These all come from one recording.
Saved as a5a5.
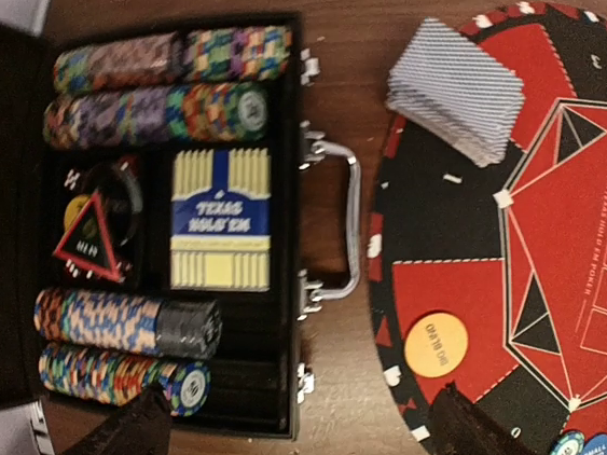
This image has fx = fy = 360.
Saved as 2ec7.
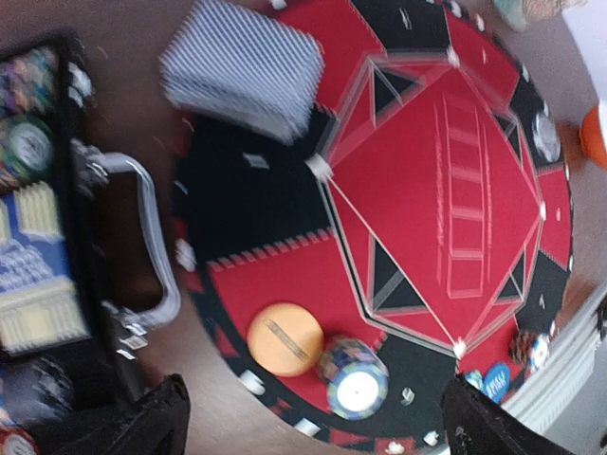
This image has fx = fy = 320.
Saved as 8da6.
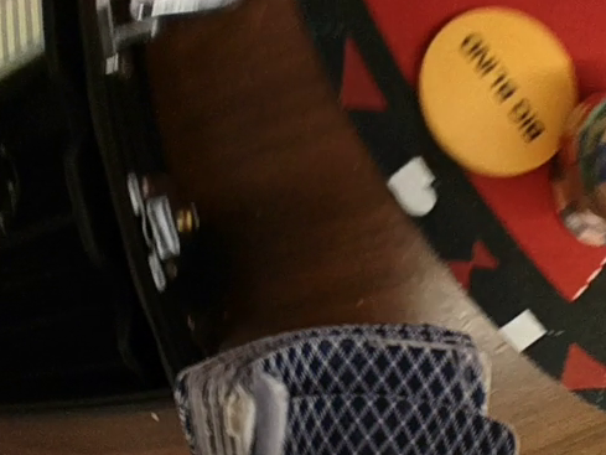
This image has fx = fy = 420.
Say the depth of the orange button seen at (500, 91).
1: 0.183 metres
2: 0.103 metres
2: 0.103 metres
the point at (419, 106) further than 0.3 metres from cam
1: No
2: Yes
1: No
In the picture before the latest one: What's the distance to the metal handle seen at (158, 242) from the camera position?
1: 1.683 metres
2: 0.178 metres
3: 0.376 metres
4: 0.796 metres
2: 0.178 metres
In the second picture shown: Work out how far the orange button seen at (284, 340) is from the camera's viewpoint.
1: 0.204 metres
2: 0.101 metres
1: 0.204 metres
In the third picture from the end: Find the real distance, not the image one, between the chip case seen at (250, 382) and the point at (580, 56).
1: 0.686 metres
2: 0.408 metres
2: 0.408 metres
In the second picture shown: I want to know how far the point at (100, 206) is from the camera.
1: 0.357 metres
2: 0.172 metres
2: 0.172 metres
